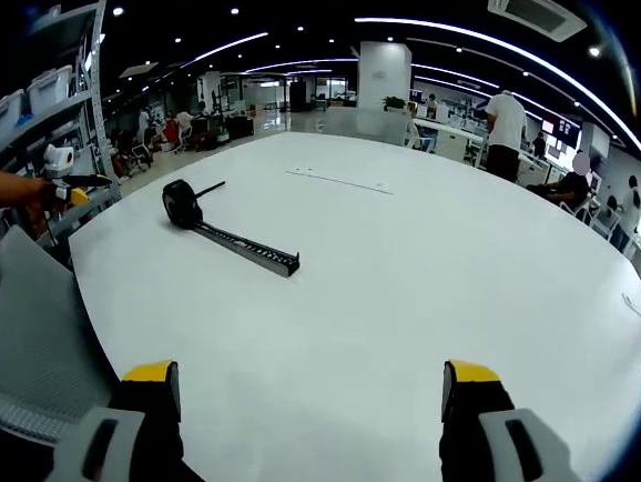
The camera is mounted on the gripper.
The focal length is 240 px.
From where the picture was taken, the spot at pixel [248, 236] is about 37.2 centimetres away.
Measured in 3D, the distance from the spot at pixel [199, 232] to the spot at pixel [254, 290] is 18.5 centimetres.
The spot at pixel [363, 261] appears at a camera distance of 32.5 centimetres.
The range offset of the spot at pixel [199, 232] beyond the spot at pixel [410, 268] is 6.3 centimetres.
